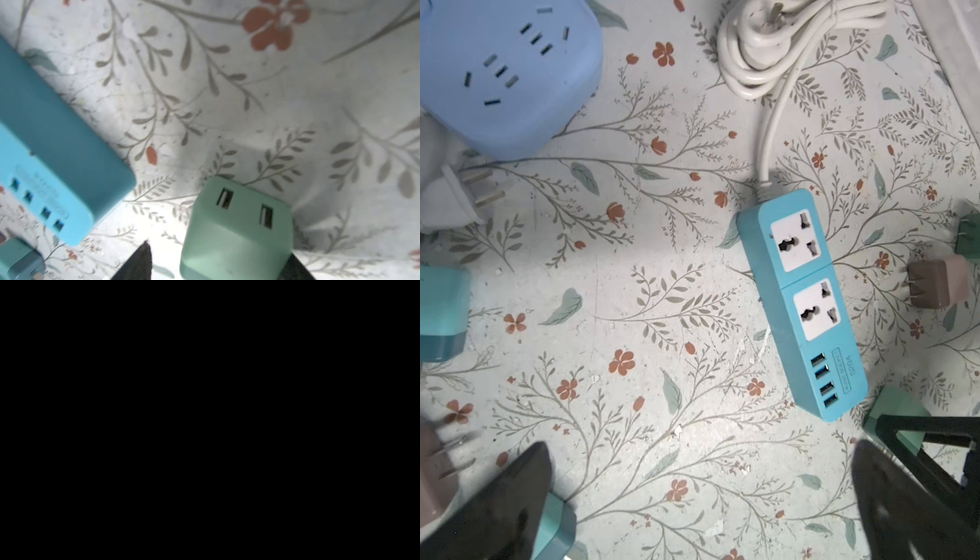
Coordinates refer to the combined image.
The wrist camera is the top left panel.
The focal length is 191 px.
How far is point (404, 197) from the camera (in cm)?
7.0
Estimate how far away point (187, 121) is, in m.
0.088
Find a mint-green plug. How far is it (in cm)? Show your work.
Location: (236, 245)
Opposite edges: (190, 217), (282, 267)
Apparent span = √((282 - 190)² + (267 - 217)²) = 105 px
Actual span ≈ 4.0 cm
Depth = focal length × actual span / apparent span = 191 × 4.0 / 105 = 7.3 cm
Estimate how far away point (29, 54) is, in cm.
10.5
